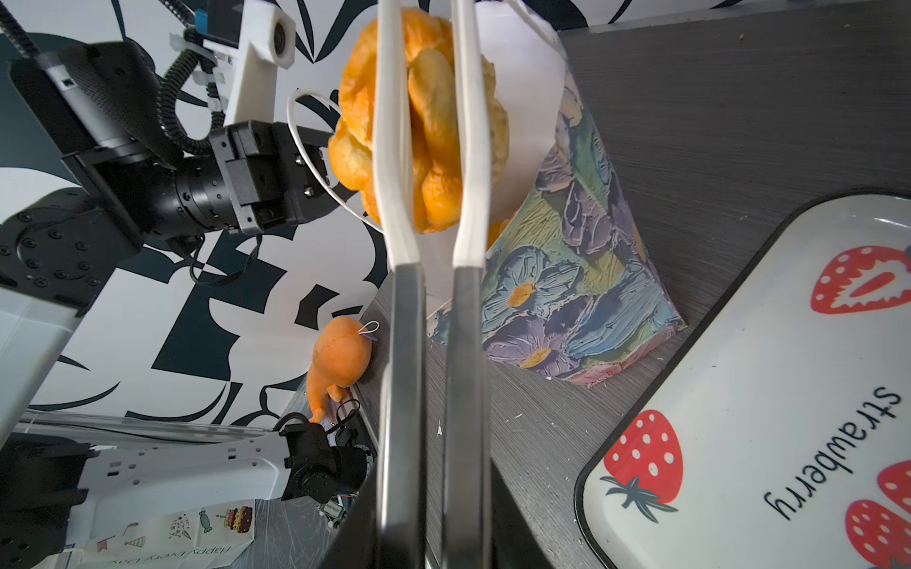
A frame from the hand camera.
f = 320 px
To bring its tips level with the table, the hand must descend 29.5 cm.
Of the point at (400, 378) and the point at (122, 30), the point at (400, 378) is lower.
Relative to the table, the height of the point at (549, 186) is 25.2 cm.
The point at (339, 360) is 6.8 cm above the table.
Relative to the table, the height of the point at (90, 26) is 49.9 cm.
